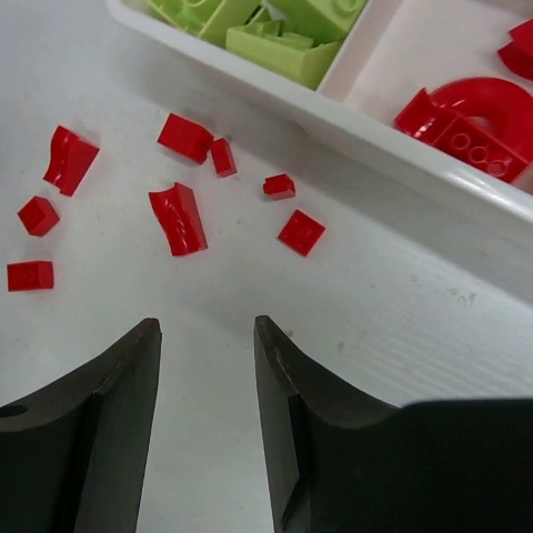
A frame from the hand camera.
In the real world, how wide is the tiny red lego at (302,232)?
1.6 centimetres
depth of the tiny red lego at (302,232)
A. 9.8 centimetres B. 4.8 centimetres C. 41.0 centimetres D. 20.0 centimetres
D
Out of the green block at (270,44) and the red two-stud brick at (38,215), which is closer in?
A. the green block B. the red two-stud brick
A
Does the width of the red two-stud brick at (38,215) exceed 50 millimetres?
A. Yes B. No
B
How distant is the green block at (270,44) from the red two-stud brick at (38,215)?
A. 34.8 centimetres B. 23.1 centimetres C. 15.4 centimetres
C
